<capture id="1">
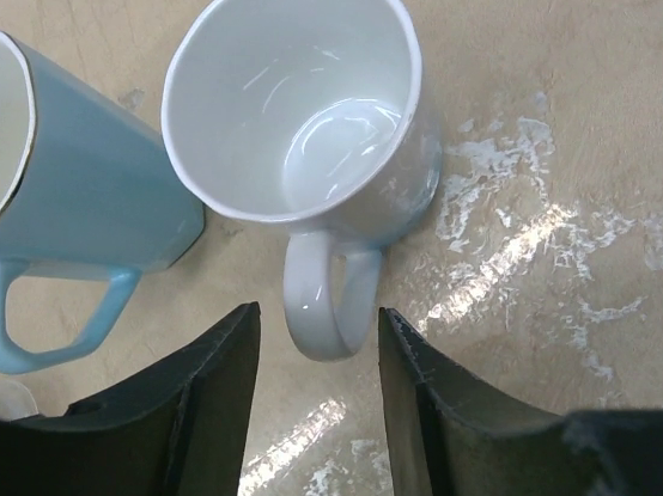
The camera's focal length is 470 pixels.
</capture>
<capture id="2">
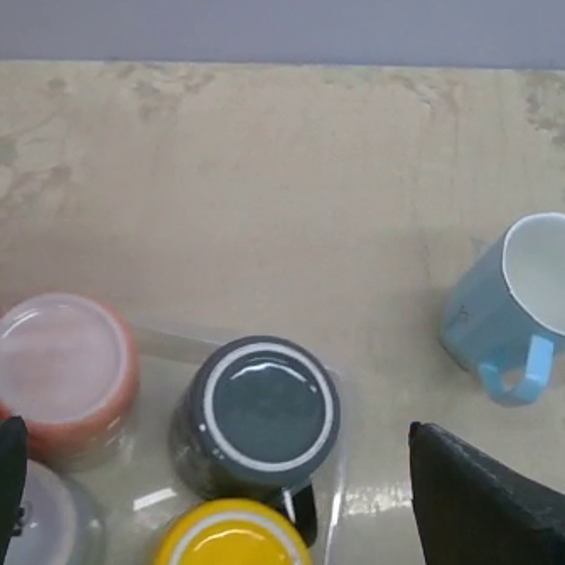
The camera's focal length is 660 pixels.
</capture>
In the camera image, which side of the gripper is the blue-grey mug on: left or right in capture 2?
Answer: right
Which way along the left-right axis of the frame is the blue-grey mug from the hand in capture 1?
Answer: left
